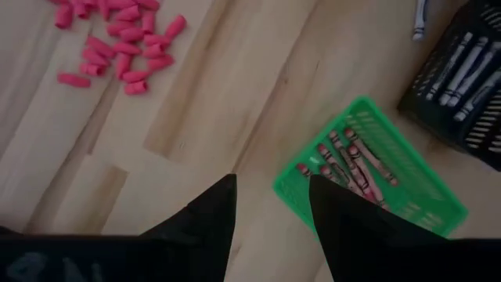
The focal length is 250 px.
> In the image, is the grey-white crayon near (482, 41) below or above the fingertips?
In the image, the grey-white crayon near (482, 41) is above the fingertips.
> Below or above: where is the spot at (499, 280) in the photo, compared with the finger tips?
In the photo, the spot at (499, 280) is below the finger tips.
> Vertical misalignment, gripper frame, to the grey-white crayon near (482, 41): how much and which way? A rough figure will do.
Go 65 mm up.
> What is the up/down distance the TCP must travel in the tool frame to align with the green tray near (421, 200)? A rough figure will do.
Target offset 92 mm down.
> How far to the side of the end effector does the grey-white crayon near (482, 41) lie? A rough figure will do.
It's 237 mm right.
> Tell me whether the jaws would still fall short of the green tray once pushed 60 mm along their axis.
Yes.
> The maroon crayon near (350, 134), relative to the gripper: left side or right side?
The maroon crayon near (350, 134)? right.
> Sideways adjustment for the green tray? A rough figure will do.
About 168 mm right, I think.
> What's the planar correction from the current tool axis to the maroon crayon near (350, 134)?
It's 93 mm right and 27 mm down.
